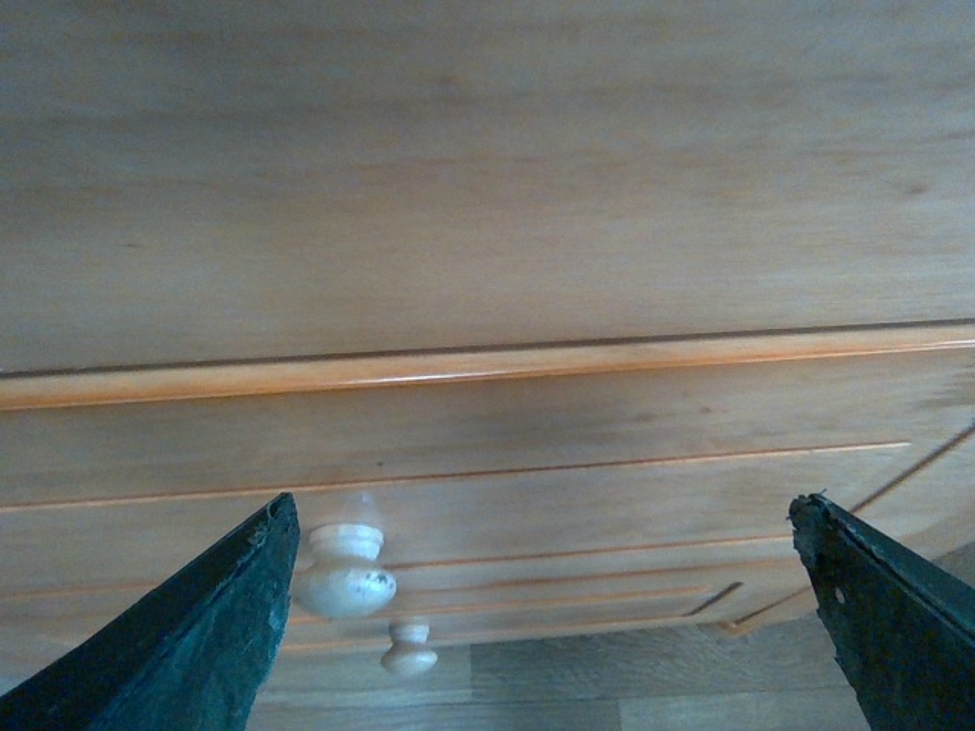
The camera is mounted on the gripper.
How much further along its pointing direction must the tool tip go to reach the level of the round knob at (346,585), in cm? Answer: 2.0 cm
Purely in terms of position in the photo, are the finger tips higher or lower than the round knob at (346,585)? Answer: higher
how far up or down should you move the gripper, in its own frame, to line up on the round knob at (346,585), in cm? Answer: 4.3 cm down
